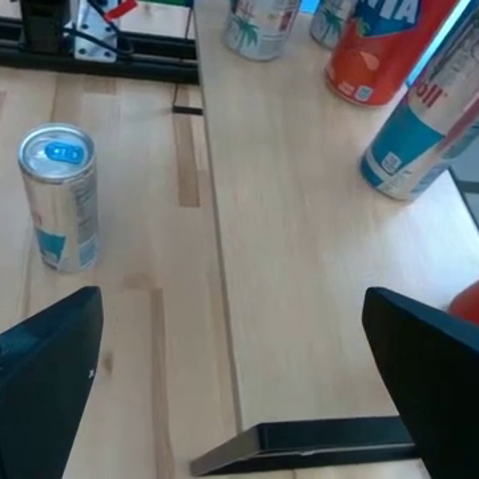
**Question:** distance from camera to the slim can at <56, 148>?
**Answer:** Relative to the camera, the slim can at <56, 148> sits at a depth of 30.0 centimeters.

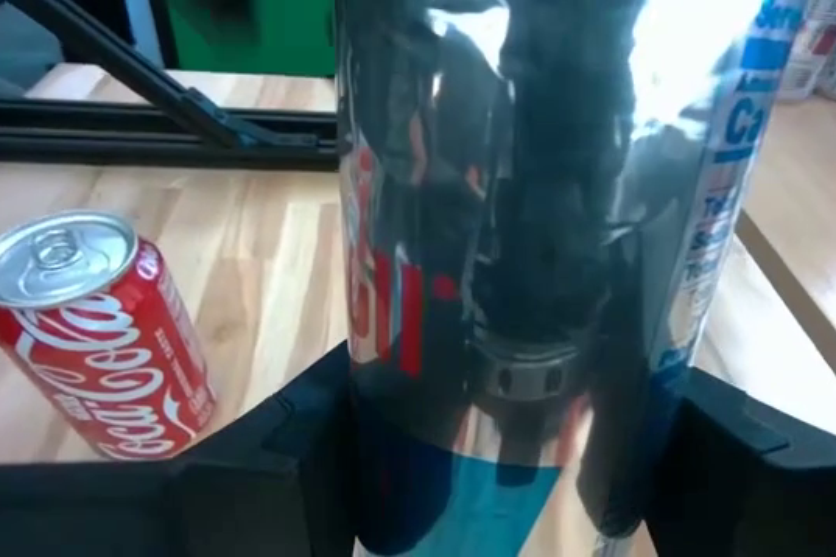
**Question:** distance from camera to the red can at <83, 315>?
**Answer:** Relative to the camera, the red can at <83, 315> sits at a depth of 18.6 centimeters.

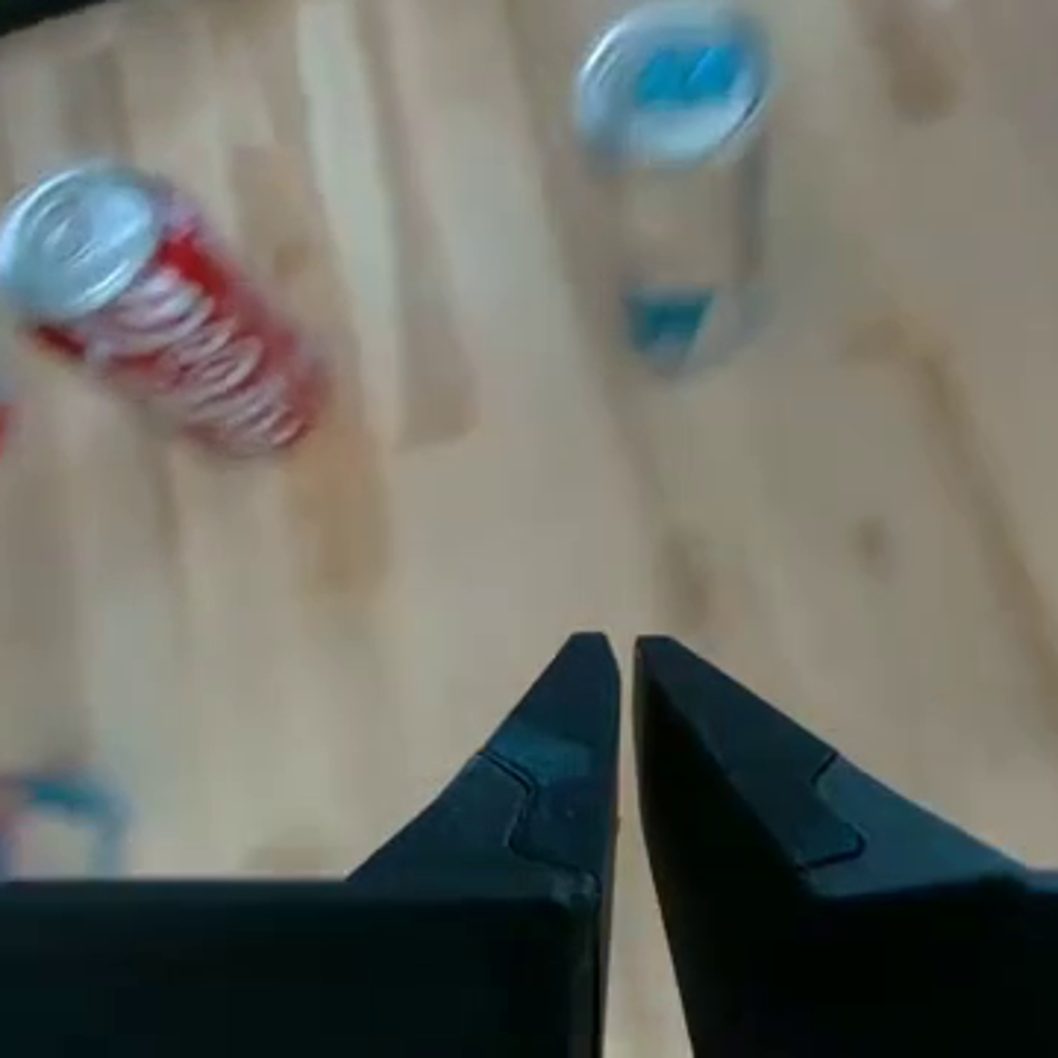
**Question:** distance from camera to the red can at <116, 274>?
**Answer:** Relative to the camera, the red can at <116, 274> sits at a depth of 27.6 centimeters.

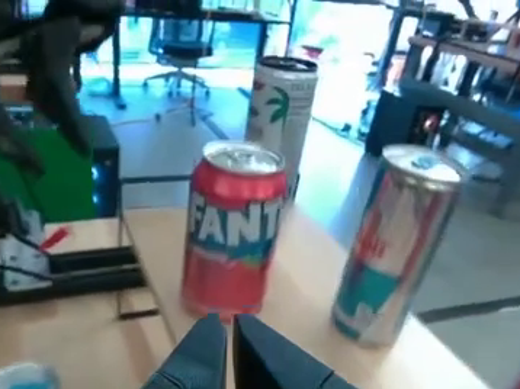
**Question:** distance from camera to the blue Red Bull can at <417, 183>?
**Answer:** Relative to the camera, the blue Red Bull can at <417, 183> sits at a depth of 27.4 centimeters.

